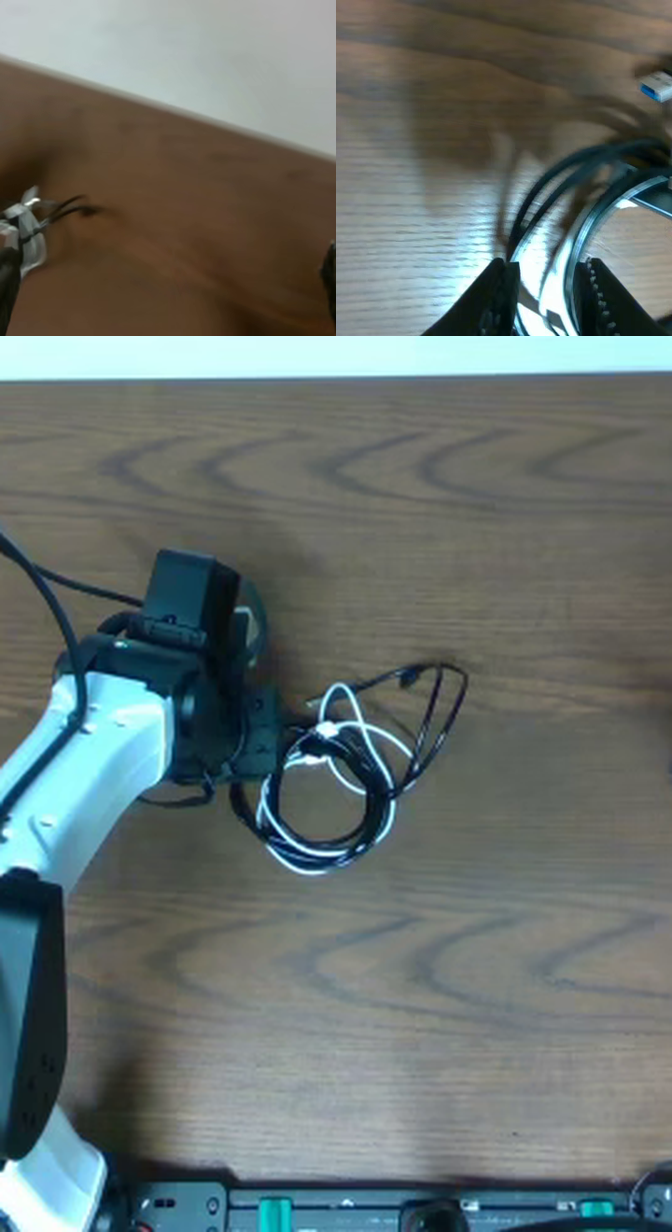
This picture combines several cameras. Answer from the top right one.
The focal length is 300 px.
**In the gripper frame, where vertically is the black plug at pixel (671,86) compared with the gripper's line of pointing?
(1) up: 2 in (2) down: 2 in**
1

**Looking at the image, how far left or right of the fingertips is the black plug at pixel (671,86)?
(1) right: 2 in (2) left: 2 in**
1

**With 4 in more along my pointing direction, would I still be short of the black plug at pixel (671,86)?
(1) No (2) Yes**
1

